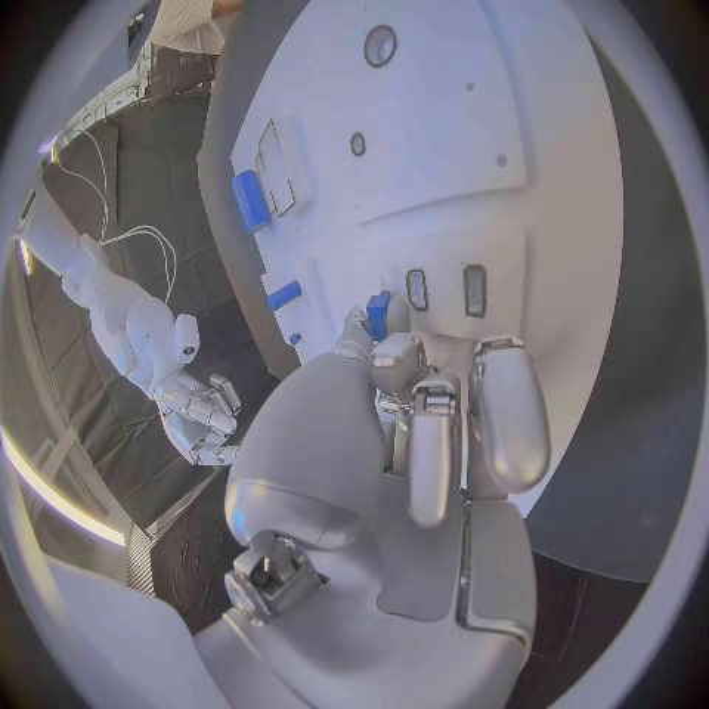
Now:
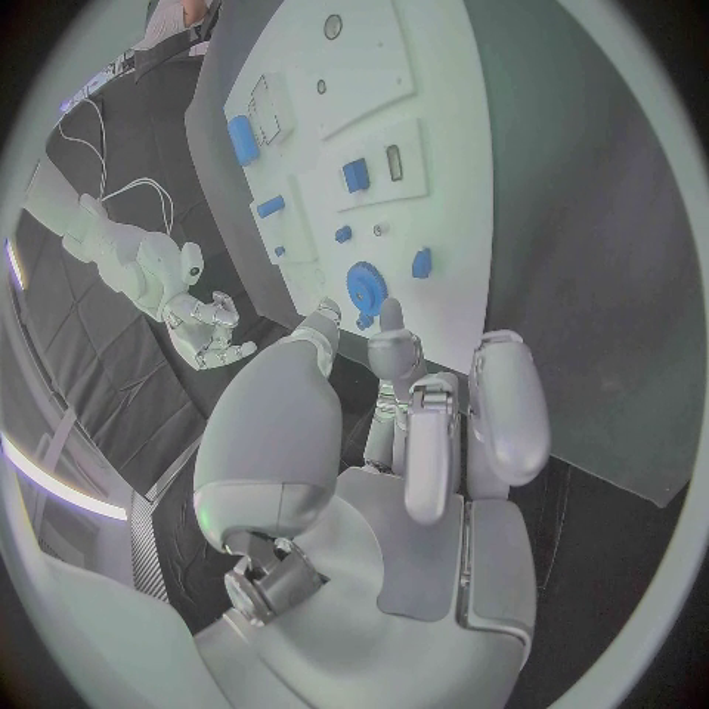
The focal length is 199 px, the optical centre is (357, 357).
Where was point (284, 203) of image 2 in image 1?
[301, 290]
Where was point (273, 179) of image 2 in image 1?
[288, 258]
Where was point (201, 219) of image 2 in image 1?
[214, 266]
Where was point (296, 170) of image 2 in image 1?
[316, 254]
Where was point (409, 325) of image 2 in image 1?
hidden
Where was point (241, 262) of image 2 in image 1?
[253, 324]
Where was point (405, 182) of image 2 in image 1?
[483, 318]
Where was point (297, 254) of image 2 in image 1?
[317, 350]
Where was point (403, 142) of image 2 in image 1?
[491, 263]
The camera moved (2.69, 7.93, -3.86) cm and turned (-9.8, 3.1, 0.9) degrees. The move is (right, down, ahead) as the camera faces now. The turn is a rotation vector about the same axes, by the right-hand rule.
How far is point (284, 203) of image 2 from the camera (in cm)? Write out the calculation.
Same point in image 1: (301, 290)
Lens distortion: too large to triangulate
Depth by eye ≈ 24.1 cm
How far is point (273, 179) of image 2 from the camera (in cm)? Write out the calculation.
Same point in image 1: (288, 258)
Lens distortion: too large to triangulate
Depth by eye ≈ 24.0 cm
